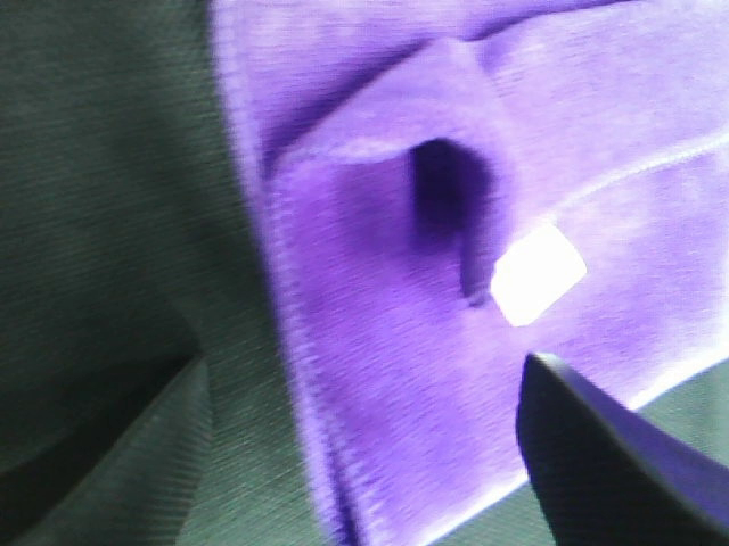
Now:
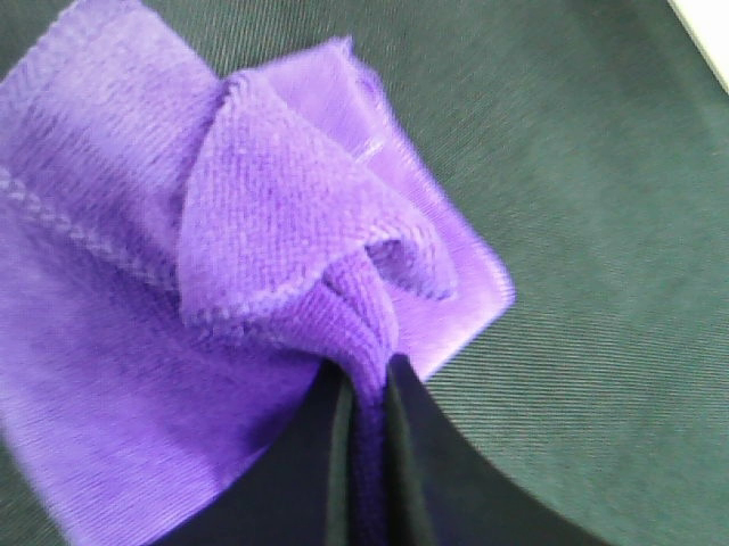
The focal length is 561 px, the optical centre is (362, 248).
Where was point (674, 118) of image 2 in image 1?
out of view
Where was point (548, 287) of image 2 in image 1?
out of view
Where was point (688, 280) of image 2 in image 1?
out of view
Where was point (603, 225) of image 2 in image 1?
out of view
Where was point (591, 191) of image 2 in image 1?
out of view
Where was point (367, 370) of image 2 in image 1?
moved
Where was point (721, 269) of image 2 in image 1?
out of view
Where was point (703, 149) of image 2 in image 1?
out of view
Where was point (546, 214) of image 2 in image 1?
out of view
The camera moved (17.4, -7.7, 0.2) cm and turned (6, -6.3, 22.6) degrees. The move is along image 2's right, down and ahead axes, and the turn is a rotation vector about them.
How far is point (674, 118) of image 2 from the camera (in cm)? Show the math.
In image 1: out of view, so can't triangulate
Depth by eye ~ 33.0 cm
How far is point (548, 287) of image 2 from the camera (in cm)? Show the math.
In image 1: out of view, so can't triangulate
Depth by eye ~ 26.6 cm
